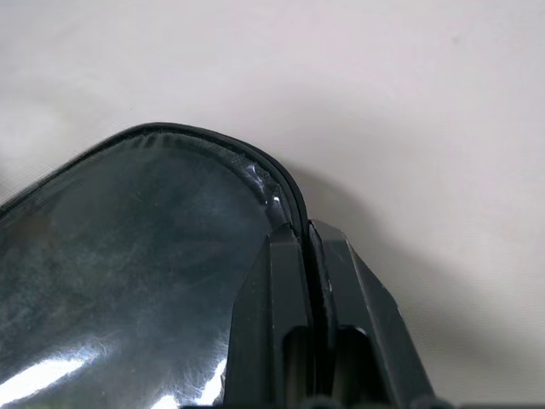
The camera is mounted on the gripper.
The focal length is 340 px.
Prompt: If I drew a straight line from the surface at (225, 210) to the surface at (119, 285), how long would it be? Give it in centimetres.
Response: About 4.7 centimeters

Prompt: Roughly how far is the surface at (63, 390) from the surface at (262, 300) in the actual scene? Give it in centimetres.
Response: About 8.7 centimeters

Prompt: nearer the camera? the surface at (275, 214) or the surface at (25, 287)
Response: The surface at (275, 214)

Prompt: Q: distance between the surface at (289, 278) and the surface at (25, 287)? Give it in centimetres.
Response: About 12.0 centimeters

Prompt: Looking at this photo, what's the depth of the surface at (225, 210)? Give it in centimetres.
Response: About 11.3 centimeters

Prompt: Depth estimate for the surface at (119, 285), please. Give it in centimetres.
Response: About 11.8 centimeters

